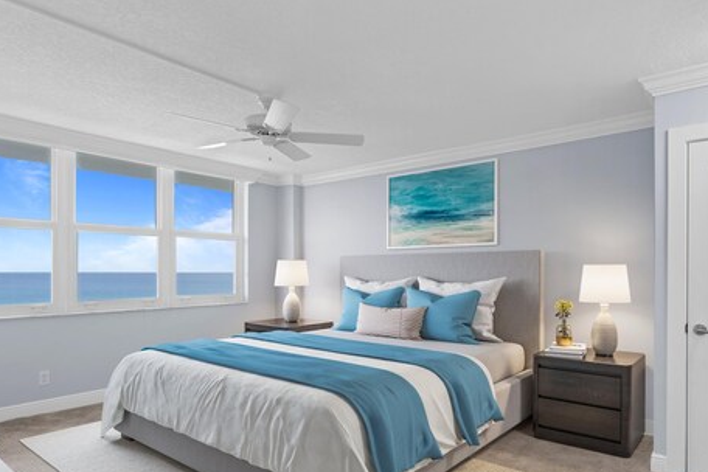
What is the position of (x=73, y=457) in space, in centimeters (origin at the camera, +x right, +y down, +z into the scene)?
(-188, 150, 324)

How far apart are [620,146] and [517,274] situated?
1.34 m

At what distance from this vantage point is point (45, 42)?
2742 millimetres

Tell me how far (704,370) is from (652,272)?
1005 millimetres

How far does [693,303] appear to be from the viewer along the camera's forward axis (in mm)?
2724

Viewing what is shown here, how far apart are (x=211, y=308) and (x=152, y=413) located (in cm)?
250

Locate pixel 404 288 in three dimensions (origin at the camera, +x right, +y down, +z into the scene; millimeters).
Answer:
(506, 516, 4544)

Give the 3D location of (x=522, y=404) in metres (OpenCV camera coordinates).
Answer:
(1.36, 1.36, 3.61)

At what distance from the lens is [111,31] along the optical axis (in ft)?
8.57

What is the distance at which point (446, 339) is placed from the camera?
3.83 metres

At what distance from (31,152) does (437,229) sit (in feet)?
12.3

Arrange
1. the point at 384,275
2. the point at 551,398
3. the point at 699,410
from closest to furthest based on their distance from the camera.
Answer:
the point at 699,410
the point at 551,398
the point at 384,275

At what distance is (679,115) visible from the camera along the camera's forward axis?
112 inches

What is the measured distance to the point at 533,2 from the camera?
7.14ft

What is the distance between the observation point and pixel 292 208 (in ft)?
20.3

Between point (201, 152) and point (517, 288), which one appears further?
point (201, 152)

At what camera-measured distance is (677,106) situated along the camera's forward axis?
285 centimetres

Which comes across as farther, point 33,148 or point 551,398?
point 33,148

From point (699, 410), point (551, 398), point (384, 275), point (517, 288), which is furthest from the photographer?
point (384, 275)

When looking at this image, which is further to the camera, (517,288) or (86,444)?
(517,288)

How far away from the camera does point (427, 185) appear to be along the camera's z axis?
4.97 meters

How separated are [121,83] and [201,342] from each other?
6.21 feet

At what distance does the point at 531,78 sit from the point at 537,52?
14.6 inches
